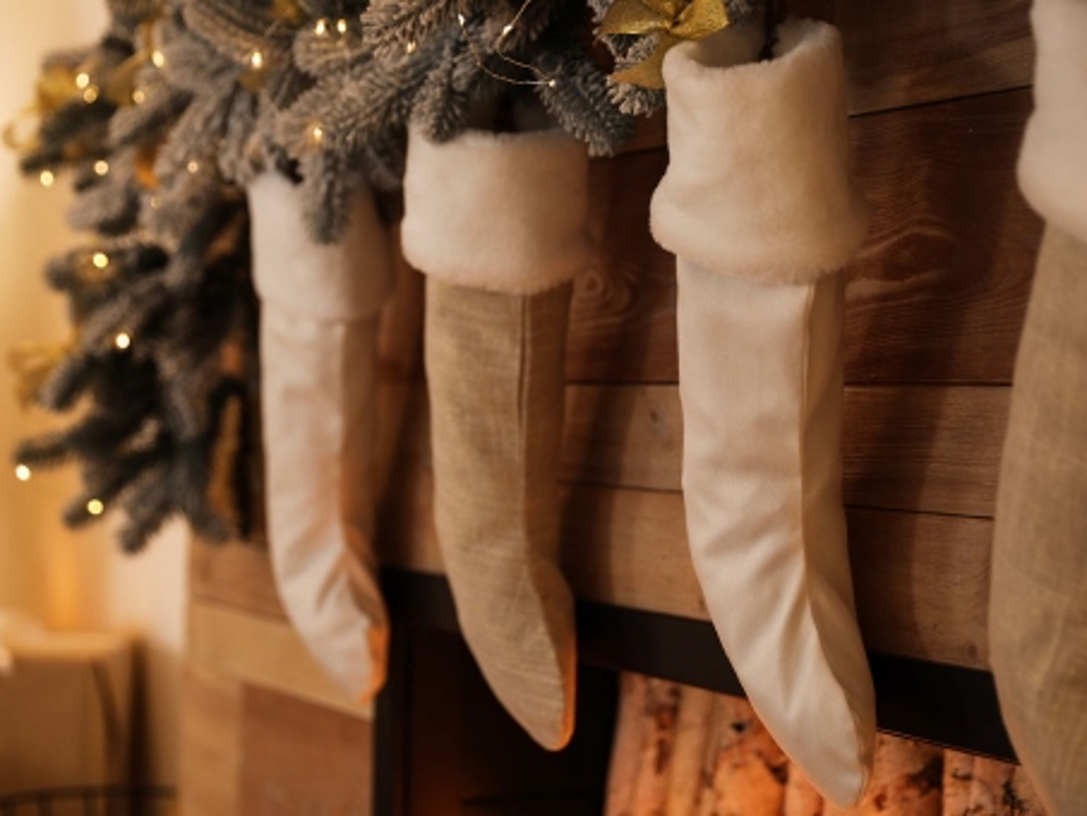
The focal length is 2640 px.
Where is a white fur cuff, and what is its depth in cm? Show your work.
Location: (759, 157)
Edges: (749, 32), (764, 282)
Size in pixels = √((764 − 749)² + (282 − 32)²) = 250 px
Physical size ≈ 14.5 cm
Distance from the camera = focal length × physical size / size in pixels = 2640 × 14.5 / 250 = 153.1 cm
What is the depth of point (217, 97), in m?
2.005
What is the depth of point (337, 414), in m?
2.078
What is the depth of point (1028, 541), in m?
1.446
